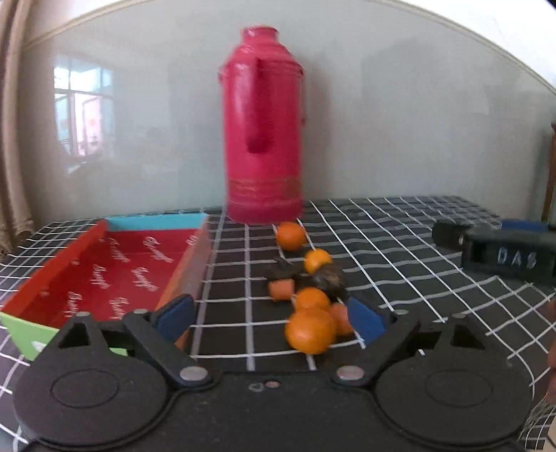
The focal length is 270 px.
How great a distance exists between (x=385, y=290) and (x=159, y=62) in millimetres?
614

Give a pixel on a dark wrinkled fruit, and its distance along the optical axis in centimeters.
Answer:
(328, 280), 25.8 centimeters

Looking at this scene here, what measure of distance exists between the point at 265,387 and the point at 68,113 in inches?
28.92

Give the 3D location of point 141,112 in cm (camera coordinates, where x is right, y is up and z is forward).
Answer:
(-30.3, 25.7, 50.2)

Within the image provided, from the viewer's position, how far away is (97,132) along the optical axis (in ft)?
1.629

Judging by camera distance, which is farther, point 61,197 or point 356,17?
point 61,197

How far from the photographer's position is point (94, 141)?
0.503 metres

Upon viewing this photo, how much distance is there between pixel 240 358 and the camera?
0.192 meters

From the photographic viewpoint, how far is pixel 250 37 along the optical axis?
38.5 cm

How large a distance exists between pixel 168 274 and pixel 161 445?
29.4cm

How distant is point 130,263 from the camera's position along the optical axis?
326 mm

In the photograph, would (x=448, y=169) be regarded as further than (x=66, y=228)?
Yes

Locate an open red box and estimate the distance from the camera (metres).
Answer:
(101, 274), 0.296 metres

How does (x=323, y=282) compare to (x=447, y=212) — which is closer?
(x=323, y=282)

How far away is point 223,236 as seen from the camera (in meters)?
0.420

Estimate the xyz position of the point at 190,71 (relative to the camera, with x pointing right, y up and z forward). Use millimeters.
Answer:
(-188, 340, 489)

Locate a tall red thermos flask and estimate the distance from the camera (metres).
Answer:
[264,128], 0.399 metres

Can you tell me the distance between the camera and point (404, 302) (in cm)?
24.8

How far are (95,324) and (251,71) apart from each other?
1.228ft

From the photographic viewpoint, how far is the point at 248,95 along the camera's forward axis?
364mm
